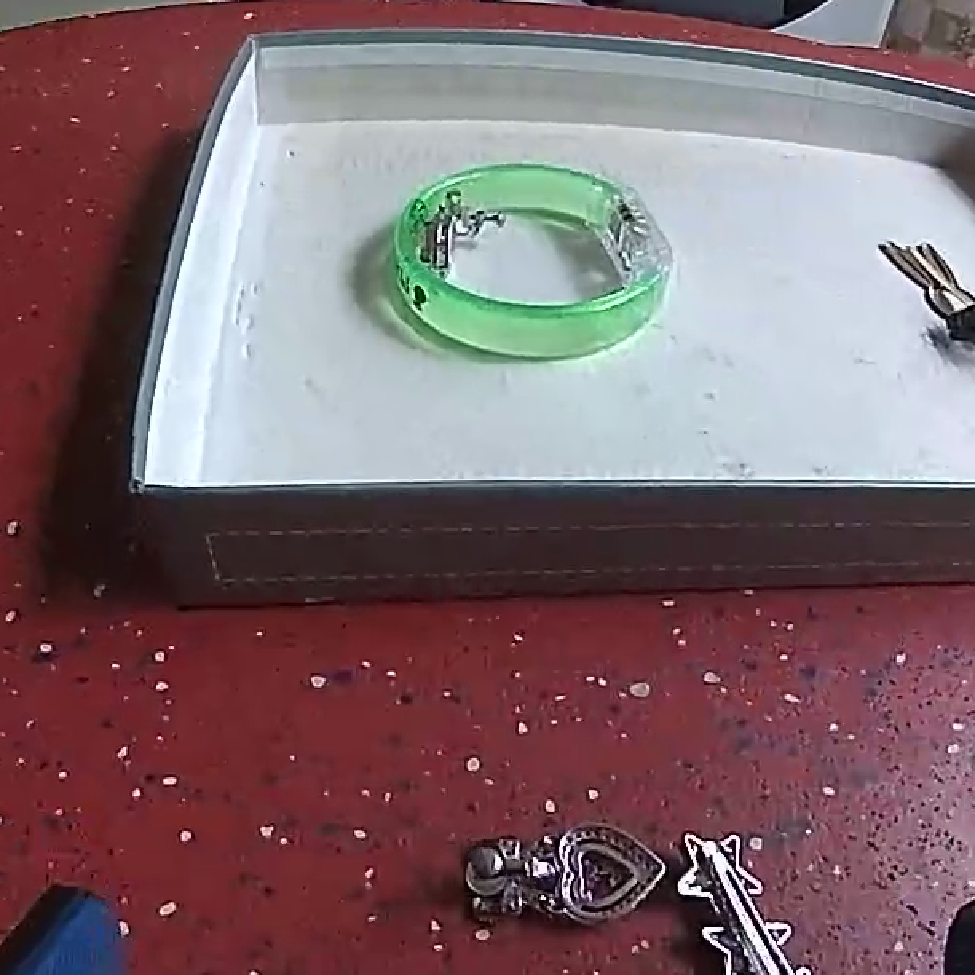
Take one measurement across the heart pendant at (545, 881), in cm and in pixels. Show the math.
True size ≈ 3.5 cm
Edges: (468, 894), (665, 862)
Size in pixels = √((665 − 468)² + (894 − 862)²) = 200 px
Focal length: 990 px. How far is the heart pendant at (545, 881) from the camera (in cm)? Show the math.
Distance from the camera = focal length × true size / size in pixels = 990 × 3.5 / 200 = 17.3 cm
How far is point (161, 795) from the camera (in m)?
0.17
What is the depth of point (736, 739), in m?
0.19
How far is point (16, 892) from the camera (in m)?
0.16
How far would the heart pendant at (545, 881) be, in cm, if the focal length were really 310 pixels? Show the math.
Distance from the camera = focal length × true size / size in pixels = 310 × 3.5 / 200 = 5.4 cm
